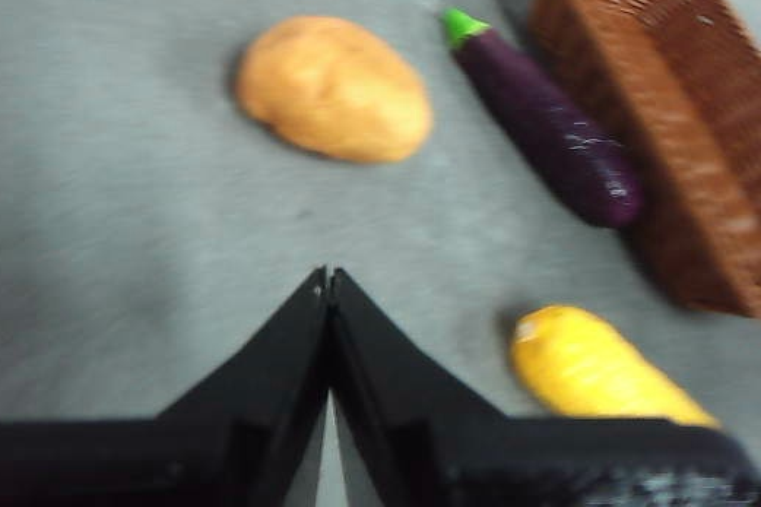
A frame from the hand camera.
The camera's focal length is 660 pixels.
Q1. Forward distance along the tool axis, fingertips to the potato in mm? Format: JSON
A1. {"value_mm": 164}

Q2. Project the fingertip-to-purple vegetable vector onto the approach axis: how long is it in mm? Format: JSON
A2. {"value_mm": 247}

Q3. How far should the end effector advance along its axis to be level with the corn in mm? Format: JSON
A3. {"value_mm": 130}

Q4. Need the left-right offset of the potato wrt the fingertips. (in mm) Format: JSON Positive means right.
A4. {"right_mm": 4}

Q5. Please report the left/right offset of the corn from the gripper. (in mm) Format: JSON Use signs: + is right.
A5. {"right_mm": 118}

